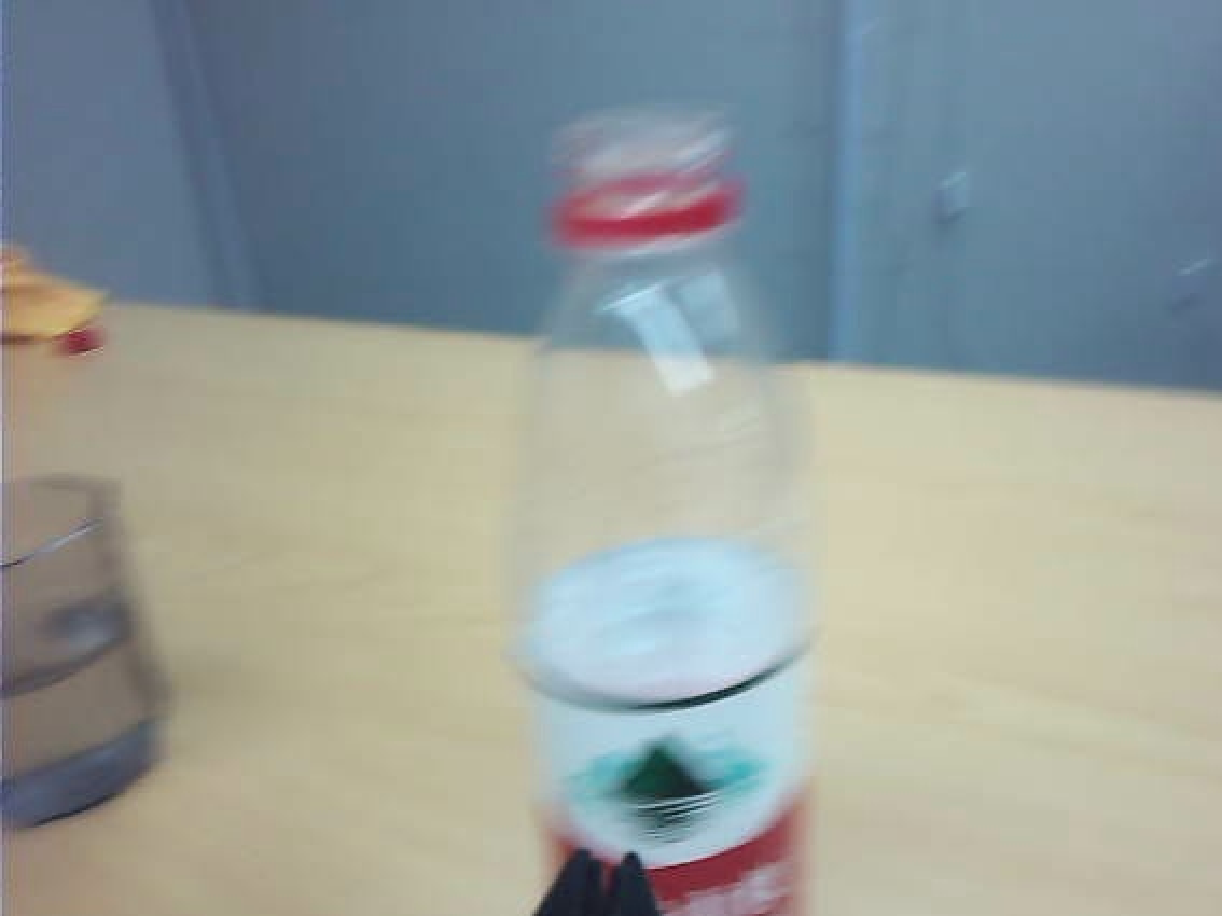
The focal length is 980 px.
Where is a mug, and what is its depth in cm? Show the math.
Location: (65, 649)
Edge pixels: (81, 477), (81, 811)
Span in pixels = 811 - 477 = 334 px
Physical span: about 11.8 cm
Distance = focal length * physical span / span in pixels = 980 * 11.8 / 334 = 34.6 cm
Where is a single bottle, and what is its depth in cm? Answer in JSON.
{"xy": [664, 585], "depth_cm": 19.1}
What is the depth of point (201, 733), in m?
0.388
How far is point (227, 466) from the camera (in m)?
0.629
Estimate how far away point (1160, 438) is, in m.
0.593
